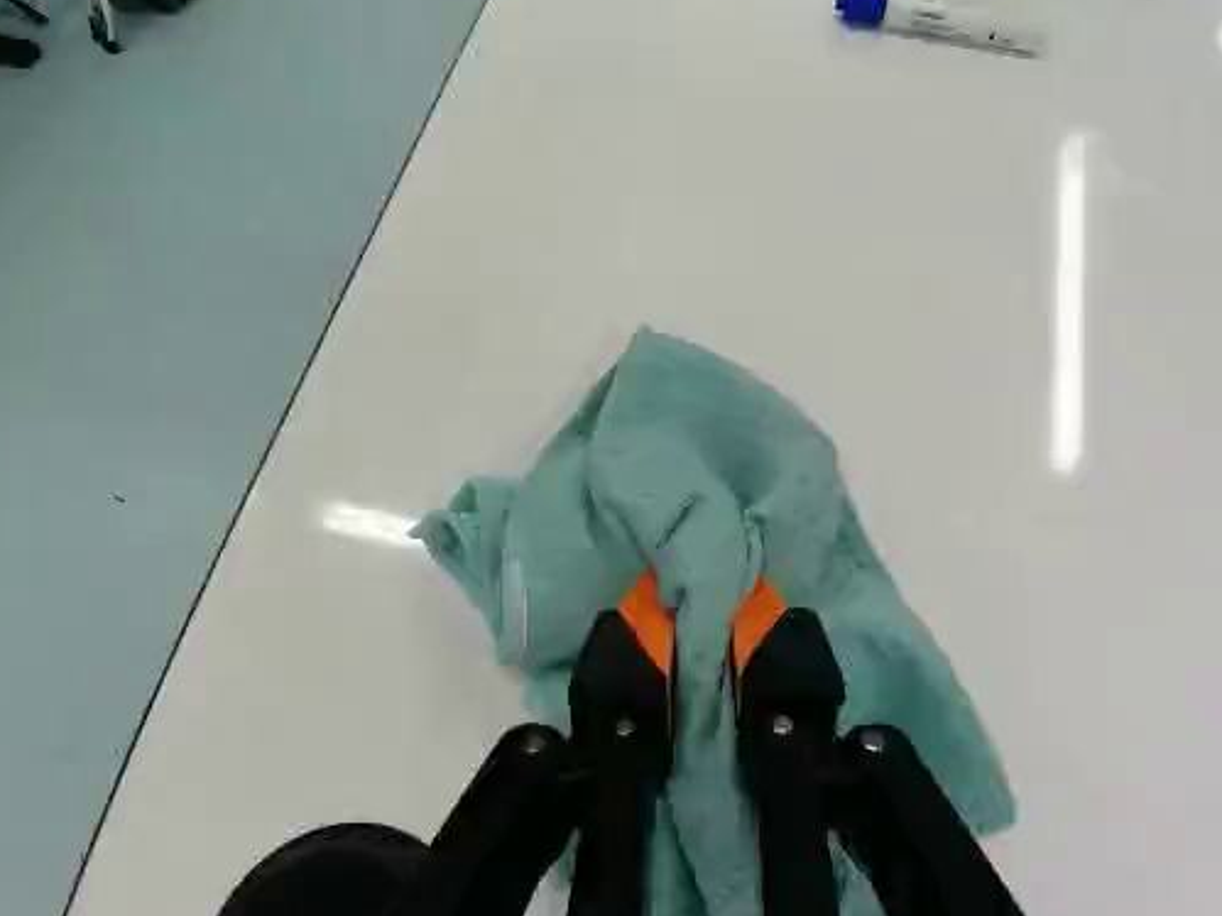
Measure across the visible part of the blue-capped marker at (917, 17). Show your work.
Physical size ≈ 12.5 cm
Opposite edges: (835, 1), (1041, 42)
Size in the image = √((1041 − 835)² + (42 − 1)²) = 210 px
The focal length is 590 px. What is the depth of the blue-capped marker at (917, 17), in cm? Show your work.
Depth = focal length × physical size ÷ size in the image = 590 × 12.5 ÷ 210 = 35.1 cm
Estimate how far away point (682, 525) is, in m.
0.143
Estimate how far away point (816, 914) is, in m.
0.092
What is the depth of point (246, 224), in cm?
124.1
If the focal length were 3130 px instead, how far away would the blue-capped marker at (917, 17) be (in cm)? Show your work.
Depth = focal length × physical size ÷ size in the image = 3130 × 12.5 ÷ 210 = 186.3 cm
